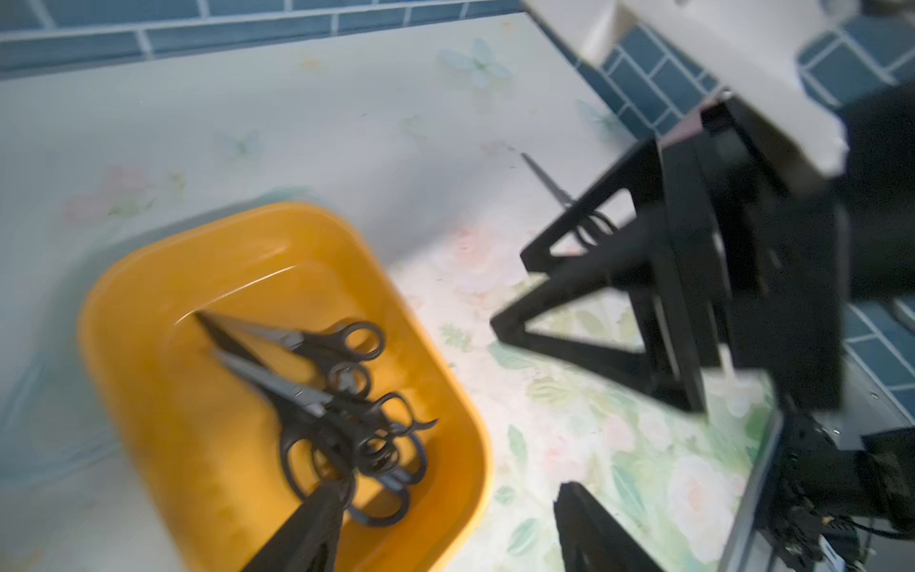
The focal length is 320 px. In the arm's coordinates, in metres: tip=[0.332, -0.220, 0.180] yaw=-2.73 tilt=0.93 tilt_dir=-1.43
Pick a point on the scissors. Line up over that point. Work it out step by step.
Scissors: pixel (338, 360)
Going straight down, the gripper lands at: (379, 465)
Error right in the picture ≈ -0.036 m
Error up in the picture ≈ 0.068 m
Picture right, in the arm's axes = (cos(yaw), sin(yaw)) = (cos(-2.73), sin(-2.73)) = (-0.916, -0.400)
Picture up, in the arm's axes = (-sin(yaw), cos(yaw)) = (0.400, -0.916)
Move = error right × picture right + error up × picture up = -0.036 × (-0.916, -0.400) + 0.068 × (0.400, -0.916) = (0.060, -0.048) m
New position = tip + move = (0.332, -0.220) + (0.060, -0.048) = (0.392, -0.268) m
Length of the move = √(0.060² + (-0.048)²) = 0.077 m
Lined up before moving (within 0.02 m)? 0.077 ≥ 0.02, so no
